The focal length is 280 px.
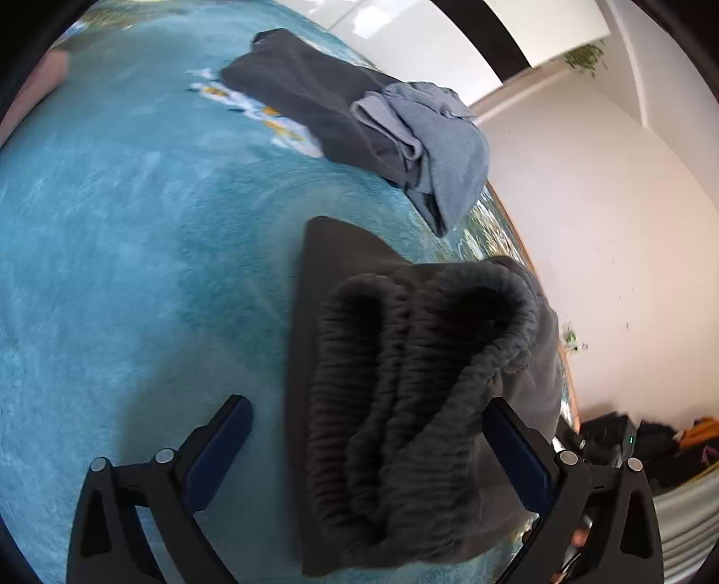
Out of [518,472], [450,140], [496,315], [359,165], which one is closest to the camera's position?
[518,472]

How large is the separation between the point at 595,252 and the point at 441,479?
233.7cm

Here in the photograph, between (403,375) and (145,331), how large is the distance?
4.23 inches

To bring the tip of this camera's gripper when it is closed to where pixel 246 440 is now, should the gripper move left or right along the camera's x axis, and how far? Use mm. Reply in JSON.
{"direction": "left", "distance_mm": 50}

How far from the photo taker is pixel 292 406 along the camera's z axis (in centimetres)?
12.0

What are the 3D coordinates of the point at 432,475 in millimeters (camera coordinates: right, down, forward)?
(24, 55, 82)

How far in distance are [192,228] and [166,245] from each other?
0.061 feet

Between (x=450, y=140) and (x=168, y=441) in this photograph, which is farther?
(x=450, y=140)

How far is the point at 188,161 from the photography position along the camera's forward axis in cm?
13.1

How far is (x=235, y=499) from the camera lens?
0.09m

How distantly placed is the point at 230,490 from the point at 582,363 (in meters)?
2.18

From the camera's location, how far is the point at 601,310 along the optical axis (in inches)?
57.51

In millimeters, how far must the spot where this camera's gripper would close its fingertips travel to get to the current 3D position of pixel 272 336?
52

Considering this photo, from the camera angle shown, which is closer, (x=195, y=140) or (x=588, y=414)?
(x=195, y=140)

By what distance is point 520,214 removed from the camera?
6.760 ft

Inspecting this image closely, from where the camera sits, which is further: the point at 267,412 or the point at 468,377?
the point at 267,412

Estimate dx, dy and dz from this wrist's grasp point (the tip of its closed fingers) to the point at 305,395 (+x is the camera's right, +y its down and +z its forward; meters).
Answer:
(-0.026, 0.002, -0.010)

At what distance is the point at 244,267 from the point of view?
0.14 meters

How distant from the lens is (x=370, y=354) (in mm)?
116

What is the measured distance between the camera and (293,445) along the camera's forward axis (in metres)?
0.11

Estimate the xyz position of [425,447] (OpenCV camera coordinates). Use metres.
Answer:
(0.021, 0.045, 0.085)

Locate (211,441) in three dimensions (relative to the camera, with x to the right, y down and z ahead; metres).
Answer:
(-0.048, 0.040, 0.071)

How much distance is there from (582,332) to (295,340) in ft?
7.07

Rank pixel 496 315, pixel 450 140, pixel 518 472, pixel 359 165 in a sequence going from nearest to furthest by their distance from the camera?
pixel 518 472 < pixel 496 315 < pixel 359 165 < pixel 450 140

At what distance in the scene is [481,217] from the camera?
645 millimetres

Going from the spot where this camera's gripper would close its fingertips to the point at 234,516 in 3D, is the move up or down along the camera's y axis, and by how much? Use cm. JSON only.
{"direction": "down", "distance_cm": 4.8}

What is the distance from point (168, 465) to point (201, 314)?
0.240ft
